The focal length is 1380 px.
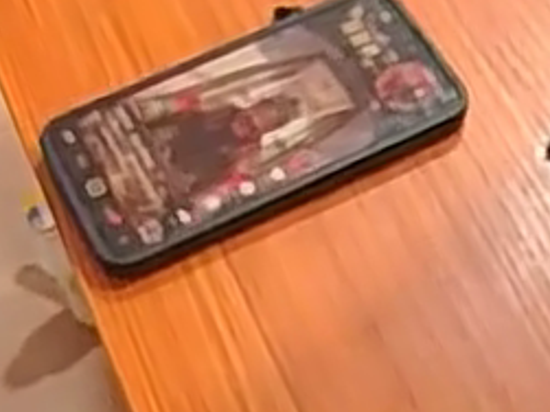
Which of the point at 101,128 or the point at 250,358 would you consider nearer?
the point at 250,358

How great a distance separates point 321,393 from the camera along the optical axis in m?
0.498

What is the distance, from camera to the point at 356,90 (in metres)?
0.570

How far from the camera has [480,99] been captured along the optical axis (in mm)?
574

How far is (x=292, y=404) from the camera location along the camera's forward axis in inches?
19.61

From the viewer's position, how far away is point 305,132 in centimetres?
55.9

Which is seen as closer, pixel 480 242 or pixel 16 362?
pixel 480 242

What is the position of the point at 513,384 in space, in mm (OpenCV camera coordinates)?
(86, 64, 492)

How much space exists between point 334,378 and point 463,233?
0.081 meters

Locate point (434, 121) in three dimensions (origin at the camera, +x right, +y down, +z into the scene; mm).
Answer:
(64, -34, 555)

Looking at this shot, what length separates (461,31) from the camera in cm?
60.3

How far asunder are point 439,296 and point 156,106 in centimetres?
14.5

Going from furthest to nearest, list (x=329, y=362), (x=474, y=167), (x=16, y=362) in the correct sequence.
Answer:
(x=16, y=362) > (x=474, y=167) > (x=329, y=362)

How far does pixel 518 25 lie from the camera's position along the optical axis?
1.972 feet

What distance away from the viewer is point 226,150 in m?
0.557

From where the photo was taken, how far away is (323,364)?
50.4 cm

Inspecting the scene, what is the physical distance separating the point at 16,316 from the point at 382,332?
814 millimetres

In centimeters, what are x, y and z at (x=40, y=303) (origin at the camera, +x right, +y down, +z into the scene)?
(-21.4, 9.0, 128.1)

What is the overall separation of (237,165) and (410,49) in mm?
91

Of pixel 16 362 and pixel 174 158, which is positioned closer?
pixel 174 158

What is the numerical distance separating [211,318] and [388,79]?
12.7 centimetres

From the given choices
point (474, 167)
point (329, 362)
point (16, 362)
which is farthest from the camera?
point (16, 362)

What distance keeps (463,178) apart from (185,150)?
0.368 ft
